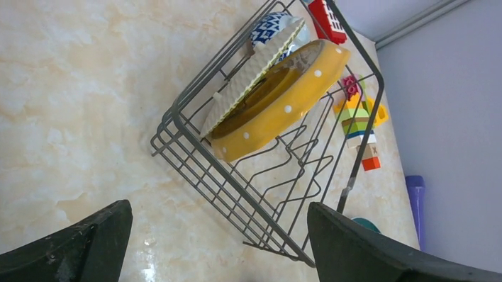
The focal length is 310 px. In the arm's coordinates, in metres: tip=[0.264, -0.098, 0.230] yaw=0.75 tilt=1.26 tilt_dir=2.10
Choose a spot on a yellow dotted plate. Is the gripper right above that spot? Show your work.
Yellow dotted plate: pixel (292, 86)
Spot straight below the gripper: (97, 242)
Error right in the image: about 0.115 m
Error up in the image: about 0.137 m
Image right, in the arm's axes = (cos(yaw), sin(yaw)) = (cos(0.75), sin(0.75)) = (0.732, 0.682)
Image up, in the arm's axes = (-sin(yaw), cos(yaw)) = (-0.682, 0.732)
Move = error right * image right + error up * image up = 0.115 * (0.732, 0.682) + 0.137 * (-0.682, 0.732) = (-0.009, 0.179) m
New position = tip + move = (0.264, -0.098) + (-0.009, 0.179) = (0.255, 0.081) m
Distance to move = sqrt((-0.009)^2 + 0.179^2) = 0.179 m
Lined up (within 0.02 m)? 0.179 >= 0.02, so no
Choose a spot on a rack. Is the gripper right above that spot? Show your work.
Rack: pixel (259, 189)
Spot straight below the gripper: (97, 242)
Error right in the image: about 0.230 m
Error up in the image: about 0.092 m
Image right, in the arm's axes = (cos(yaw), sin(yaw)) = (cos(0.75), sin(0.75)) = (0.732, 0.682)
Image up, in the arm's axes = (-sin(yaw), cos(yaw)) = (-0.682, 0.732)
Move = error right * image right + error up * image up = 0.230 * (0.732, 0.682) + 0.092 * (-0.682, 0.732) = (0.106, 0.224) m
New position = tip + move = (0.264, -0.098) + (0.106, 0.224) = (0.370, 0.126) m
Distance to move = sqrt(0.106^2 + 0.224^2) = 0.248 m
Lined up (within 0.02 m)? 0.248 >= 0.02, so no
